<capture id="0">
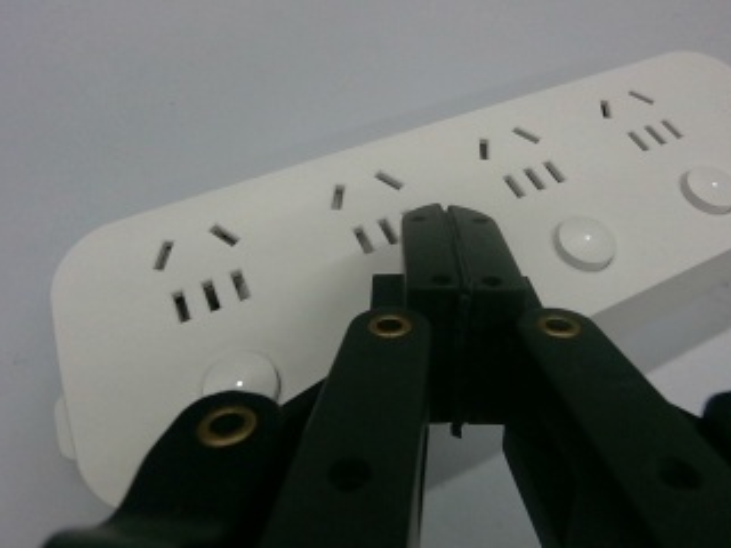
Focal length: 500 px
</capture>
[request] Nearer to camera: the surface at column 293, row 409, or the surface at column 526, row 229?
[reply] The surface at column 293, row 409.
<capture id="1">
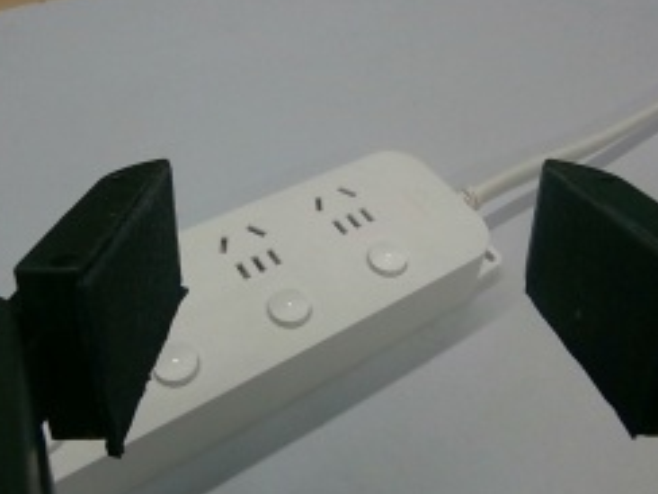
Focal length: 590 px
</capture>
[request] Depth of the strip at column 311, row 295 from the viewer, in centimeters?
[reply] 20.7cm.
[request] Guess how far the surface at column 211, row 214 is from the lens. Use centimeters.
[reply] 27.1cm.
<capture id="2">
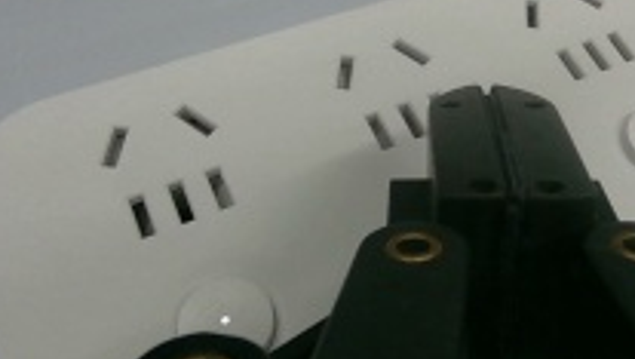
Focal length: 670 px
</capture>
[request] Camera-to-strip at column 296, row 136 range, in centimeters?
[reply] 12.0cm.
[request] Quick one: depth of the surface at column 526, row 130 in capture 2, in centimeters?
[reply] 9.2cm.
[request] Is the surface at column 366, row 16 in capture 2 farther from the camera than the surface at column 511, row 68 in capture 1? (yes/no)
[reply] No.
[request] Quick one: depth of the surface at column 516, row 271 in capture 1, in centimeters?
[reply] 26.1cm.
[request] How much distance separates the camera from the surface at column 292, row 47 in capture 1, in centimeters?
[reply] 37.1cm.
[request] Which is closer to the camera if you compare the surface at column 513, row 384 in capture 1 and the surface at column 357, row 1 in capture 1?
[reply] The surface at column 513, row 384 in capture 1.
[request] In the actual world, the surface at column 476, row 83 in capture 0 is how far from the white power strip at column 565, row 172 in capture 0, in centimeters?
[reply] 8.5cm.
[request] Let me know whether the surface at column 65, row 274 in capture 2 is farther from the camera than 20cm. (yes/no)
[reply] No.
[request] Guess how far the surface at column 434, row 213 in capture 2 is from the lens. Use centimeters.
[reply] 8.5cm.
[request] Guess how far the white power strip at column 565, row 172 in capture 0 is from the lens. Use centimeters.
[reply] 12.7cm.
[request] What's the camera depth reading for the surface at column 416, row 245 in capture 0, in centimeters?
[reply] 9.3cm.
